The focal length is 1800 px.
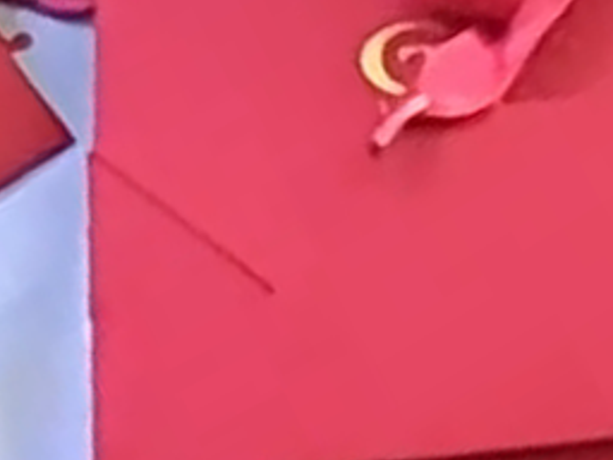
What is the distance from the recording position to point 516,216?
1.102 feet

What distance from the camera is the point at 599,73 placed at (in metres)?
0.357

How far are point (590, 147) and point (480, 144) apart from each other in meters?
0.021

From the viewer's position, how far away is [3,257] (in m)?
0.382

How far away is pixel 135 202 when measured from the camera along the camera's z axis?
343 millimetres

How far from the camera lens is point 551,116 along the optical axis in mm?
350

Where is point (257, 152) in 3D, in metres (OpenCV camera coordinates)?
(-0.009, -0.015, 0.349)

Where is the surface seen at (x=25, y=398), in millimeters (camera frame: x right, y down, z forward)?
(-56, 33, 360)

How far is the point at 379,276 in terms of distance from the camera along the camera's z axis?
330 mm

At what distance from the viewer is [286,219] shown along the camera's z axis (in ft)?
1.111

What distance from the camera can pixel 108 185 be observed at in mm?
348

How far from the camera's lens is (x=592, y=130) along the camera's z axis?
1.139 feet

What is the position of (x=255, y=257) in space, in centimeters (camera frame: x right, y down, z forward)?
(-0.9, 0.5, 33.4)
